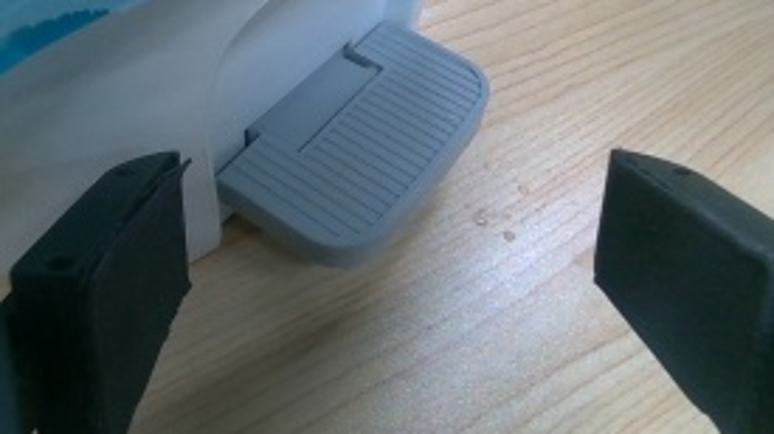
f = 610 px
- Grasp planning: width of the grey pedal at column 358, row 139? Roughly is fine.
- 41 millimeters
